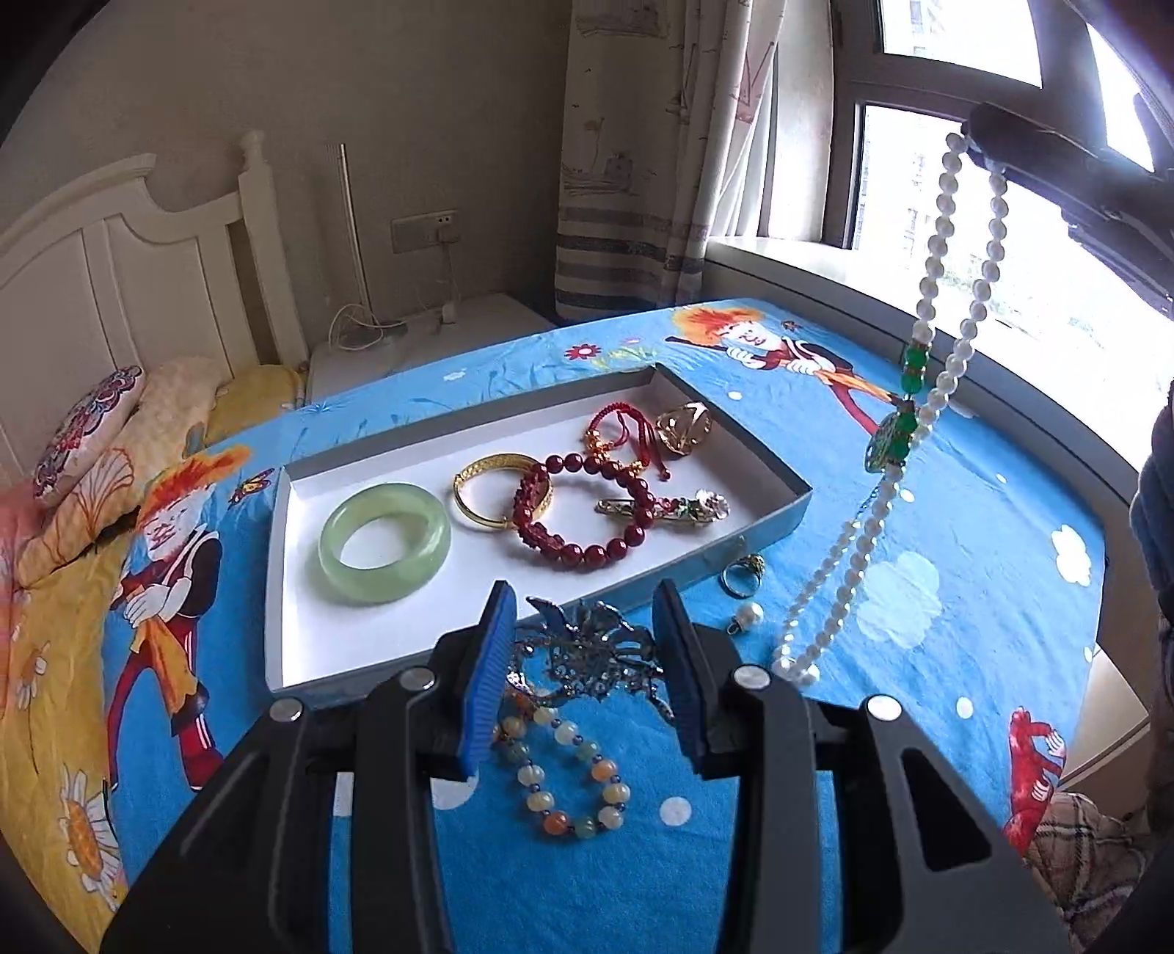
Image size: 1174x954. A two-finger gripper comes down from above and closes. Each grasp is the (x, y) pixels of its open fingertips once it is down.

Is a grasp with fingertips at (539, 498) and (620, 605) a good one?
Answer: No

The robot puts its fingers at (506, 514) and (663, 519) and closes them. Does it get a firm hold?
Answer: Yes

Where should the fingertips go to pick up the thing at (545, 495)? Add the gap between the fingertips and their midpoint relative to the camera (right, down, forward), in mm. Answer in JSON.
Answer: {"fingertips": [[506, 515], [663, 513]], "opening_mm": 90, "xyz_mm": [0, 18, 258]}

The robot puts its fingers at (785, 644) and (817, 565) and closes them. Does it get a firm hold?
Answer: No

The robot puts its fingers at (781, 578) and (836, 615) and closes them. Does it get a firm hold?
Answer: Yes

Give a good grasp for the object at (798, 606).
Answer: [[776, 595], [825, 616]]

